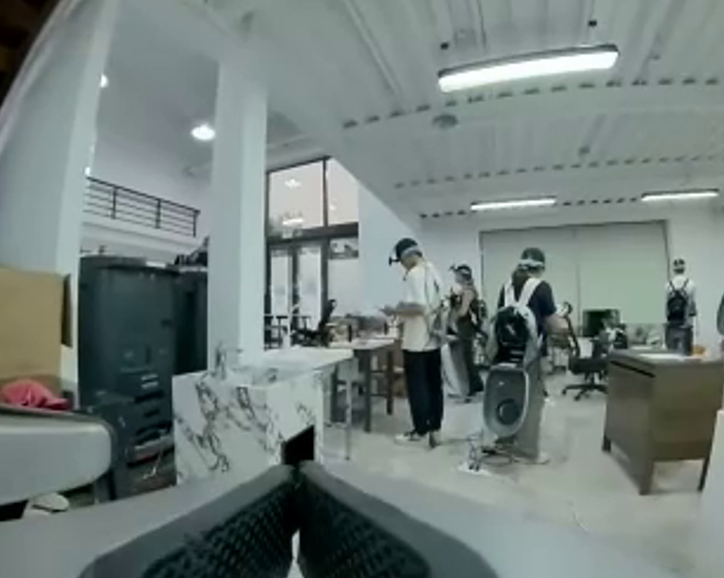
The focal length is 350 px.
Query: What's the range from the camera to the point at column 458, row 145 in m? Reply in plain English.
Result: The range from the camera to the point at column 458, row 145 is 4.03 m.
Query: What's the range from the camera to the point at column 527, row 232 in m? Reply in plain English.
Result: The range from the camera to the point at column 527, row 232 is 5.35 m.
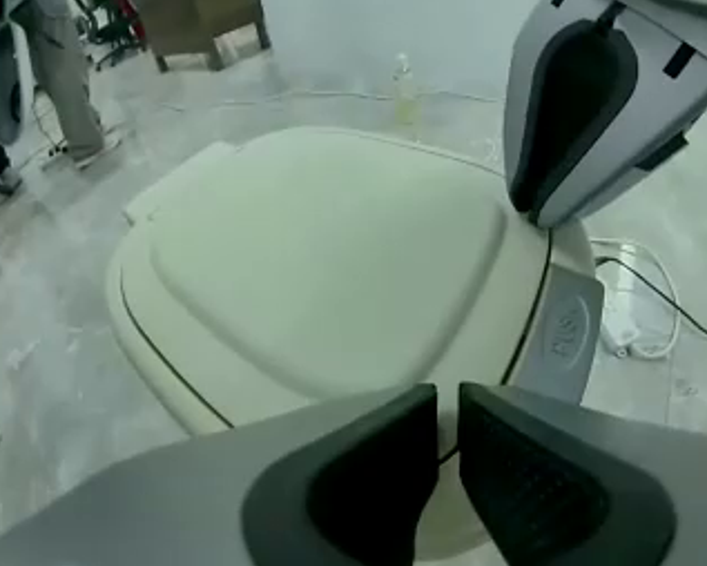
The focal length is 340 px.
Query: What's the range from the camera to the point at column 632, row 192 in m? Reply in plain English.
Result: The range from the camera to the point at column 632, row 192 is 0.67 m.
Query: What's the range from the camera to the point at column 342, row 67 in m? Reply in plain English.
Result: The range from the camera to the point at column 342, row 67 is 1.56 m.
